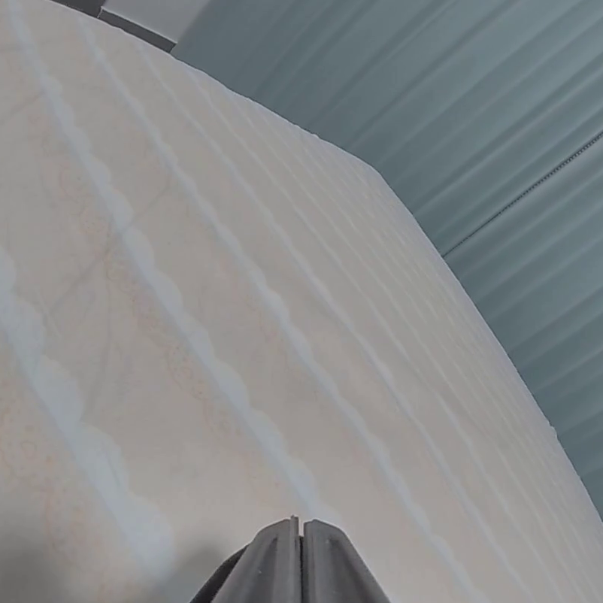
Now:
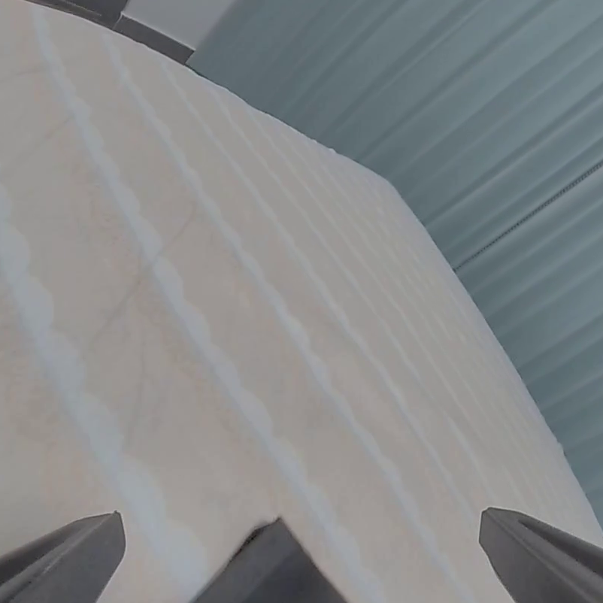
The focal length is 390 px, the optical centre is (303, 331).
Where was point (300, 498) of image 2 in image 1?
[279, 472]
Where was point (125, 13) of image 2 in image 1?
[105, 8]
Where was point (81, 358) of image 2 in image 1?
[42, 322]
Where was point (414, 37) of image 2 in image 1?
[398, 23]
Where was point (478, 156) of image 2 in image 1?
[464, 141]
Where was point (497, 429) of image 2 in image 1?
[489, 410]
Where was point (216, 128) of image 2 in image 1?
[194, 108]
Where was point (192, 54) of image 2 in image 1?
[174, 47]
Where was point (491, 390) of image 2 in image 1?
[482, 372]
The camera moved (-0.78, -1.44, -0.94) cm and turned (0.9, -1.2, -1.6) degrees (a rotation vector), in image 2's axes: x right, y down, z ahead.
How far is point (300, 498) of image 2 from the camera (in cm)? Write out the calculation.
In image 1: (279, 472)
Lens distortion: too large to triangulate
Depth by eye: about 18.6 cm
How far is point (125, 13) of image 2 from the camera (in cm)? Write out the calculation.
In image 1: (105, 8)
Lens distortion: too large to triangulate
Depth by eye: about 136.7 cm
